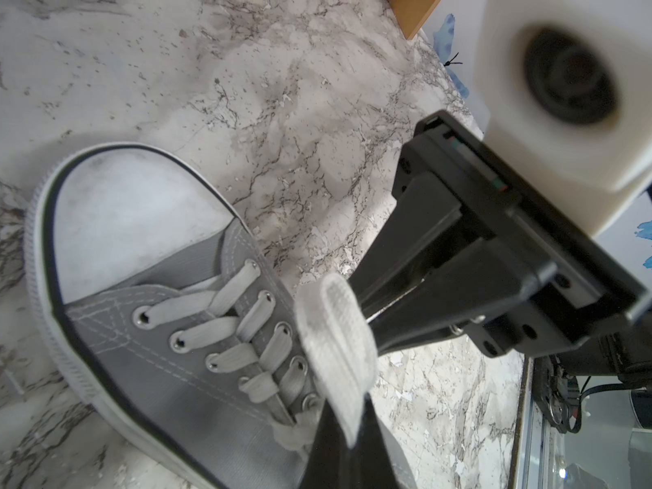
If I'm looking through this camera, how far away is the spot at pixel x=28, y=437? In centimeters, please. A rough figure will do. About 11 cm
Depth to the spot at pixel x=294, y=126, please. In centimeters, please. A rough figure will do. About 24 cm
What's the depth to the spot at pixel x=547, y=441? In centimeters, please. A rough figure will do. About 31 cm
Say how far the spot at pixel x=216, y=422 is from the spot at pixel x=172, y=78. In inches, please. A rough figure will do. About 8 in
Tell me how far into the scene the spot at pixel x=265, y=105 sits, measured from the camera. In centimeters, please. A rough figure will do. About 23 cm
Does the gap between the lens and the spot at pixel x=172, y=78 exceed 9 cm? Yes
